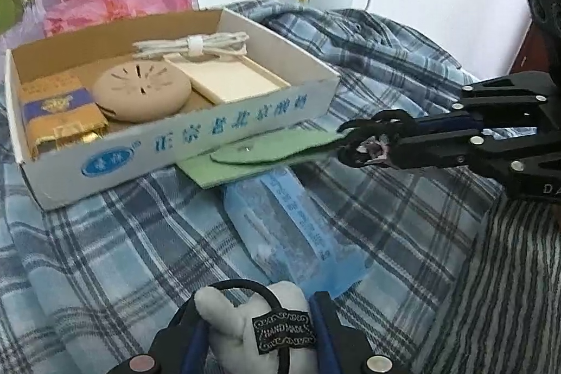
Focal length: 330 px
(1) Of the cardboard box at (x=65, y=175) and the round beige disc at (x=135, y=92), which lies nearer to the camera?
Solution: cardboard box
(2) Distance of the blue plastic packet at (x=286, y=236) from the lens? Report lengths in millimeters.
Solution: 152
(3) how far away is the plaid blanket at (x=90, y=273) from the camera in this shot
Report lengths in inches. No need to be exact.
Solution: 6
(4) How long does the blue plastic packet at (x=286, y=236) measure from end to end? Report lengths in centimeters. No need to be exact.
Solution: 8
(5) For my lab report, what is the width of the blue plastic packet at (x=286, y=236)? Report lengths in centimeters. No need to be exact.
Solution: 4
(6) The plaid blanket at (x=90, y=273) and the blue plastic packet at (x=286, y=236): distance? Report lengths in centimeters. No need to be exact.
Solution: 10
